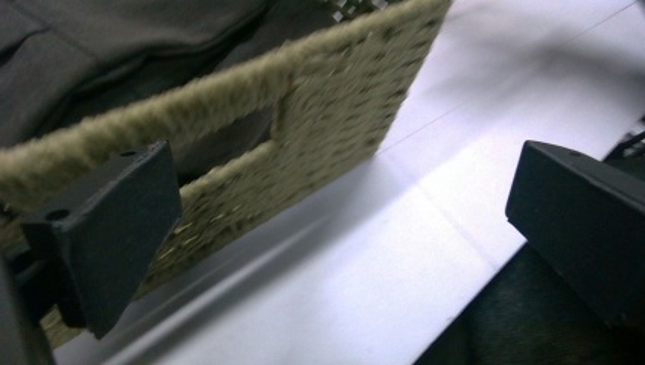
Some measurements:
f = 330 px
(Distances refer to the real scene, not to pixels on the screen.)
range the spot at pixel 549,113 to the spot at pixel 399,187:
7.4 in
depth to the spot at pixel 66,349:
5.8 in
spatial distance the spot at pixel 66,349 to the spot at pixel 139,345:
1.2 in
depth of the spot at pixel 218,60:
8.0 in
